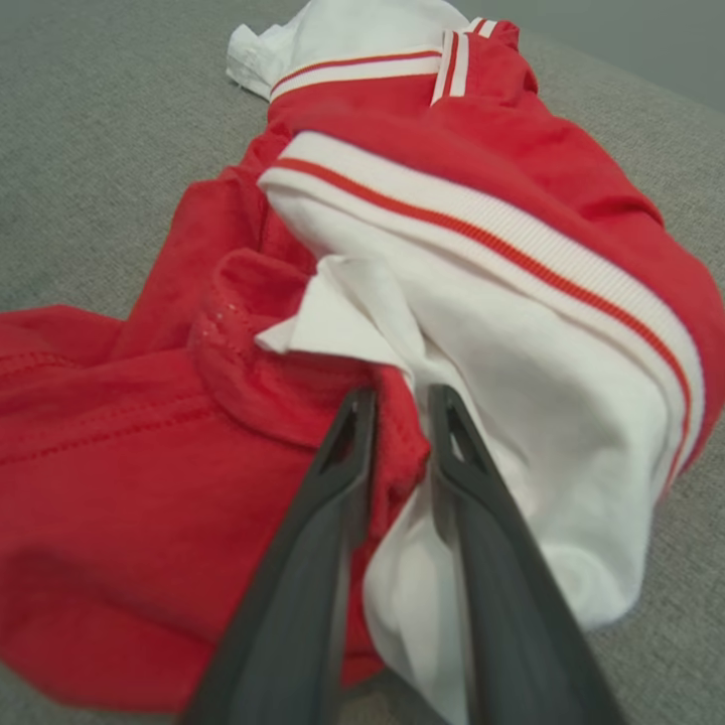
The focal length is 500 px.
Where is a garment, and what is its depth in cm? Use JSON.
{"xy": [427, 245], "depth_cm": 9.8}
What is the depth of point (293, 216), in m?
0.112
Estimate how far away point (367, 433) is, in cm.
8.2
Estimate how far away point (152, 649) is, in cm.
9.8
